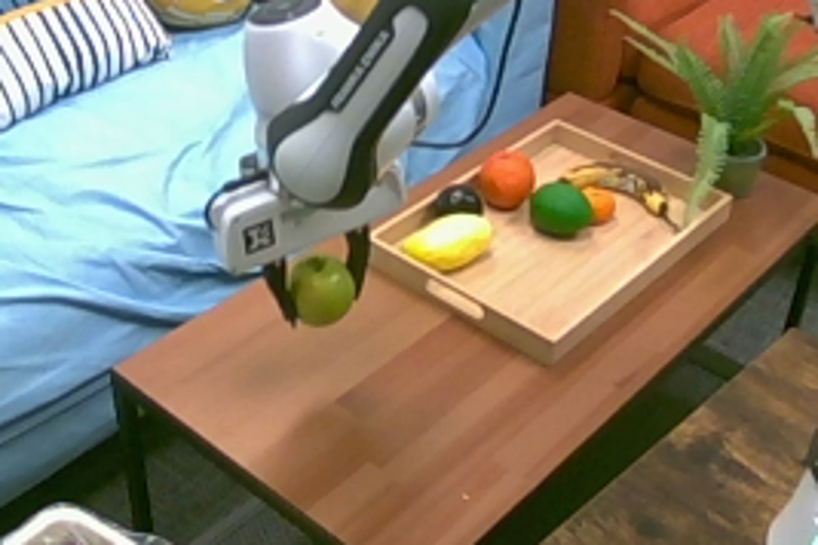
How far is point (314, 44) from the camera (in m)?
1.056
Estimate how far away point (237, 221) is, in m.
1.145
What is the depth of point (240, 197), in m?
1.149
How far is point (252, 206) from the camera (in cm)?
114.6
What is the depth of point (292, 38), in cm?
104.9
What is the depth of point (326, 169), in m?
0.984
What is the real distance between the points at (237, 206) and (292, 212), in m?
0.061
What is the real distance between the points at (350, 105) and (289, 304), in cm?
33.9
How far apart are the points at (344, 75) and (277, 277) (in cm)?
32.2
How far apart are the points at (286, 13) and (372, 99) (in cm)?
15.5
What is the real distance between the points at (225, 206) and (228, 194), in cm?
1.2
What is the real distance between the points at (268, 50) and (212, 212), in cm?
17.5
